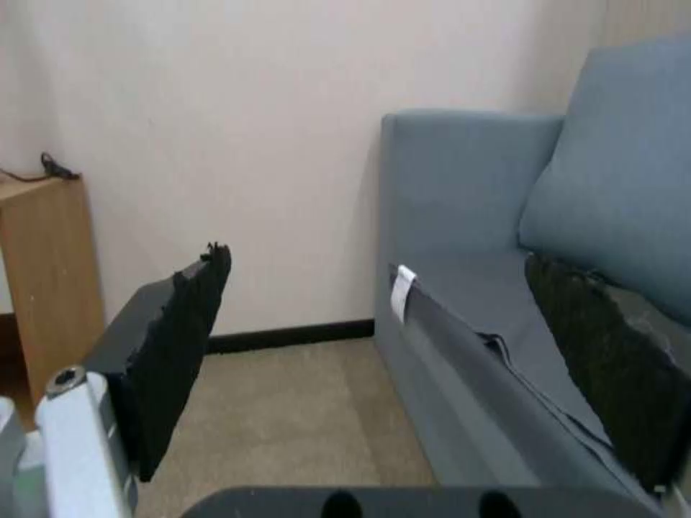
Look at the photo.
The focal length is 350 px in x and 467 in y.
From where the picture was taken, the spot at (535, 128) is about one hundred two centimetres away.
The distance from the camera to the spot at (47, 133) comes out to eighty-nine centimetres.
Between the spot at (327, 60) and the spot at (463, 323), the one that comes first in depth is the spot at (463, 323).
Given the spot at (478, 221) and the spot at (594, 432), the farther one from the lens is the spot at (478, 221).
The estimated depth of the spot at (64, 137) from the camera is ninety-one centimetres.
